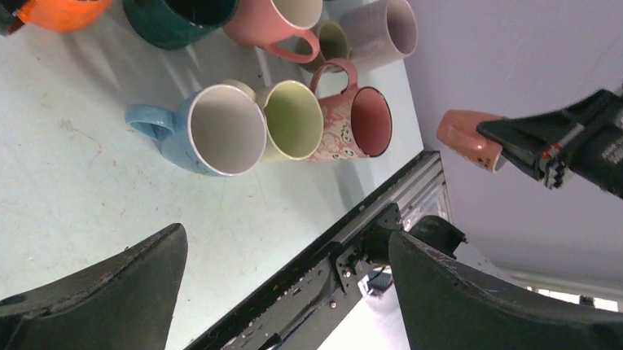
1. How far must the arm move sideways so the gripper is aligned with the light blue mug at (210, 134), in mm? A rough figure will do.
83mm to the left.
2. The pink mug at (366, 117) sideways from the fingers: how far, in mm? A rough figure will do.
About 105mm to the right.
3. Give the distance from the end effector fingertips to the pale green mug at (287, 101). (Unit: mm) A rough figure will do.
It's 305mm.
4. what depth is the pink mug at (366, 117) at
(Unit: mm) A rough figure will do.
Looks like 471mm.
5. How far away from the viewer does the light blue mug at (210, 134) sit, in mm? A rough figure will do.
Around 376mm.
